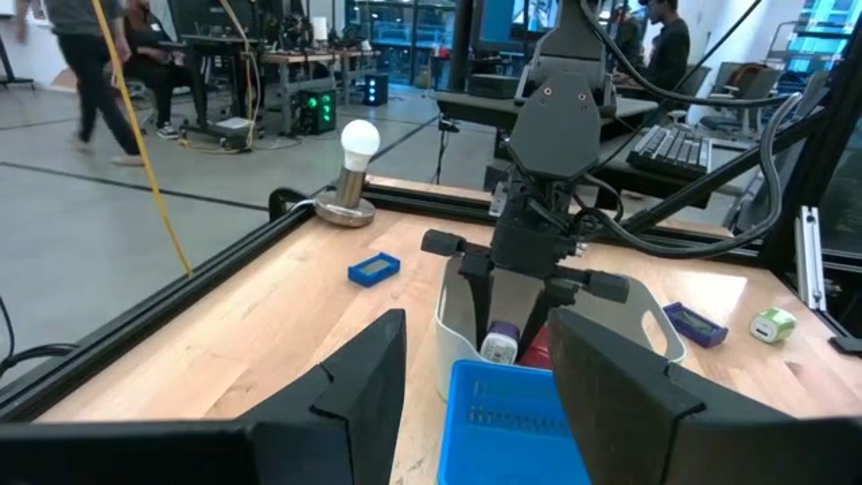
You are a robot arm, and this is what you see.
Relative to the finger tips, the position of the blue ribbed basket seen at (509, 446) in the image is lower.
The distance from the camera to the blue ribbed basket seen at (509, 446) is 0.33 metres.
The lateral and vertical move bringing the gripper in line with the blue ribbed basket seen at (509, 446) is 0.05 metres right and 0.20 metres down.
